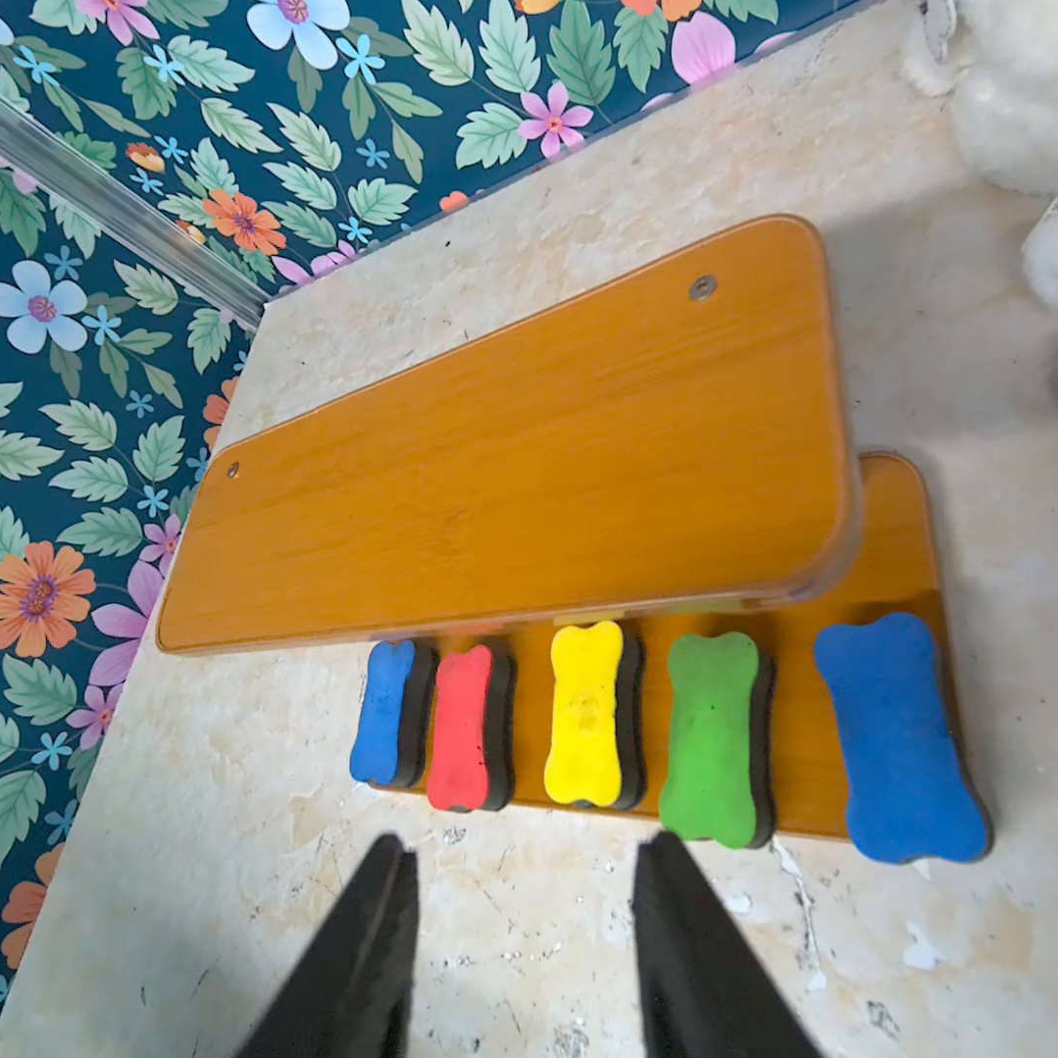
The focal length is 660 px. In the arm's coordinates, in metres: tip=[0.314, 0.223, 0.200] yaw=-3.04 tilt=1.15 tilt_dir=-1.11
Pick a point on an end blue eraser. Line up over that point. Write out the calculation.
End blue eraser: at (897, 732)
Going straight down, the gripper lands at: (859, 912)
Error right in the image ≈ 0.031 m
Error up in the image ≈ 0.045 m
Image right, in the arm's axes = (cos(yaw), sin(yaw)) = (cos(-3.04), sin(-3.04)) = (-0.995, -0.101)
Image up, in the arm's axes = (-sin(yaw), cos(yaw)) = (0.101, -0.995)
Move = error right × image right + error up × image up = 0.031 × (-0.995, -0.101) + 0.045 × (0.101, -0.995) = (-0.026, -0.048) m
Target = tip + move = (0.314, 0.223) + (-0.026, -0.048) = (0.288, 0.175) m
Length of the move = √((-0.026)² + (-0.048)²) = 0.055 m
Already lined up (within 0.02 m)? 0.055 ≥ 0.02, so no
